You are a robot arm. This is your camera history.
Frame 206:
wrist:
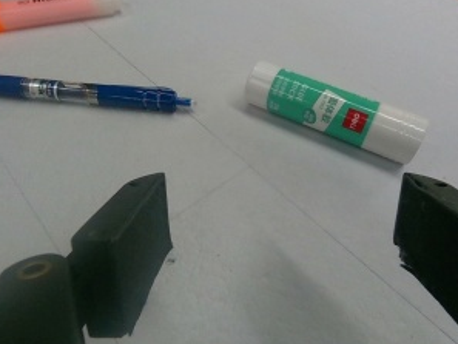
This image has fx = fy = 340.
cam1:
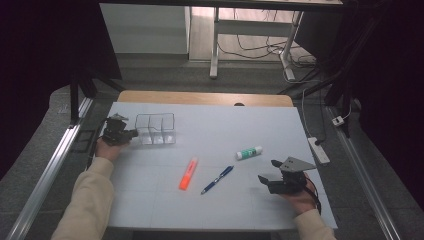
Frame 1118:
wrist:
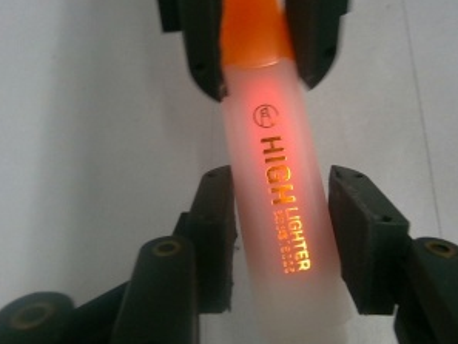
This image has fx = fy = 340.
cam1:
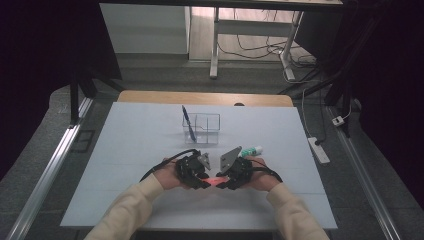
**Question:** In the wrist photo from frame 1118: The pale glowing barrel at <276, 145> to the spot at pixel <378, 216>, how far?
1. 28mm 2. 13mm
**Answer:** 1. 28mm

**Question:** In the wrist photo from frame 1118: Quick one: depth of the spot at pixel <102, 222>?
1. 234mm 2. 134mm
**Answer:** 2. 134mm

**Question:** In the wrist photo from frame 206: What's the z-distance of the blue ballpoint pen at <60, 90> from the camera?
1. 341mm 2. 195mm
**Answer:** 2. 195mm

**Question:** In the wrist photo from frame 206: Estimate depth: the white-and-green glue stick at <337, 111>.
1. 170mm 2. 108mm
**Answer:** 1. 170mm

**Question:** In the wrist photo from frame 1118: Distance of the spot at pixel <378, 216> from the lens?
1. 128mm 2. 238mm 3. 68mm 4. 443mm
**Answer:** 3. 68mm

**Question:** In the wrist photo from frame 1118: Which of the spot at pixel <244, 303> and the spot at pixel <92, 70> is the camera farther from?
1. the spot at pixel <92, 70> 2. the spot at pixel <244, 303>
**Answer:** 1. the spot at pixel <92, 70>

